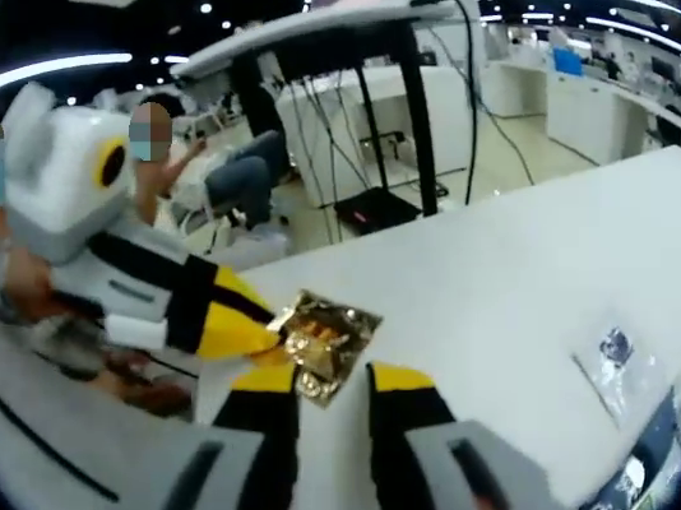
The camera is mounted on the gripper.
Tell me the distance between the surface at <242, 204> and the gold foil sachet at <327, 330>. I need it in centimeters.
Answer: 116.0 cm.
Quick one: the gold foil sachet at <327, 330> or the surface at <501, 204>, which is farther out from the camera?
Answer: The surface at <501, 204>.
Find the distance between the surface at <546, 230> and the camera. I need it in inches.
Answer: 6.9 in.
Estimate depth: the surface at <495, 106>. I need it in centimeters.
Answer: 237.8 cm.
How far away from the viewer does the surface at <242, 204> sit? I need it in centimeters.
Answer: 118.6 cm.
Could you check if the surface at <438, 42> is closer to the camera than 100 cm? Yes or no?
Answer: No.
